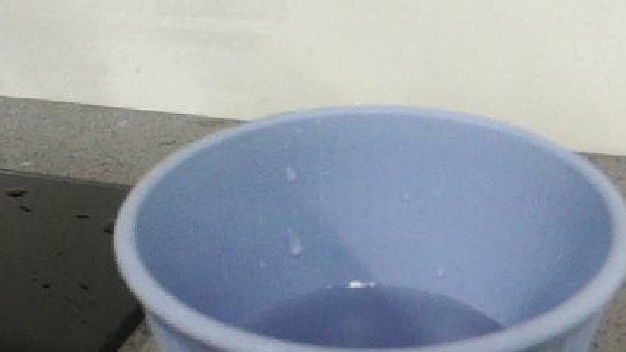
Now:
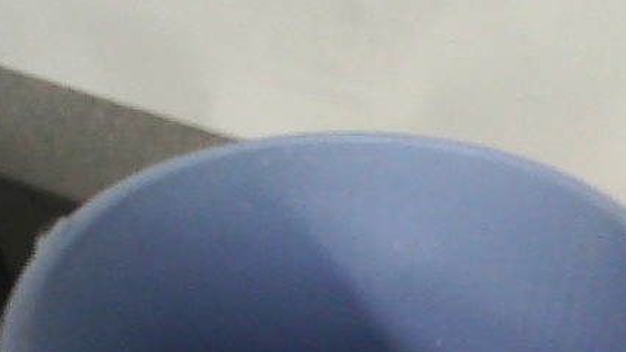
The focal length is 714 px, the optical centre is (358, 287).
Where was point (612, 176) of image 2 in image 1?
[513, 94]
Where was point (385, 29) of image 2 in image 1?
out of view
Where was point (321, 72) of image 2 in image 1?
[223, 39]
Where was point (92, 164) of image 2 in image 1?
out of view
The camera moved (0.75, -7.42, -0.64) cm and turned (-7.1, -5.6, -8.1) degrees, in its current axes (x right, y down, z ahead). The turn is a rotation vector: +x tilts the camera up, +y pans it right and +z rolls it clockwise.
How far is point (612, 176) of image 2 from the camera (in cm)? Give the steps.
Same point in image 1: (513, 94)
Lens distortion: small
Corrected for the turn = (513, 94) rotated by (7.1, 5.6, 8.1) degrees = (630, 19)
Shift in y = 19 − 176 = -157 px
Pixels from centre = 19 − 287 = -268 px
Depth = (focal length × move down − pixels from centre × move ahead) / shift = (714 × (-7.42) − (-268) × (-0.64)) / (-157) = (-5297.88 − 171.52) / (-157) = -5469.4 / (-157) = 34.8 cm
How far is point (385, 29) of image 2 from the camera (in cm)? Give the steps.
Same point in image 1: out of view, so can't triangulate
Depth by eye ≈ 35.3 cm
